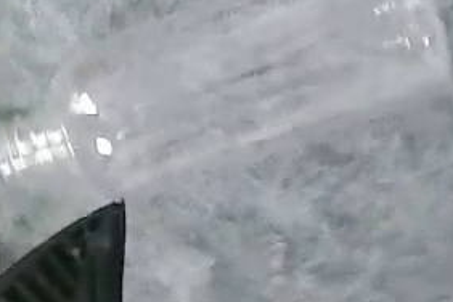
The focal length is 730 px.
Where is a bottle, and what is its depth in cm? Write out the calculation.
Location: (334, 37)
Edge pixels: (190, 5), (238, 148)
Size in pixels = sqrt((238 - 190)**2 + (148 - 5)**2) = 151 px
Actual size ~ 4.3 cm
Depth = focal length * actual size / size in pixels = 730 * 4.3 / 151 = 20.8 cm
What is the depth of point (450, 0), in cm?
19.0
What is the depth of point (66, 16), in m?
0.198
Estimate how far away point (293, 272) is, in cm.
21.7
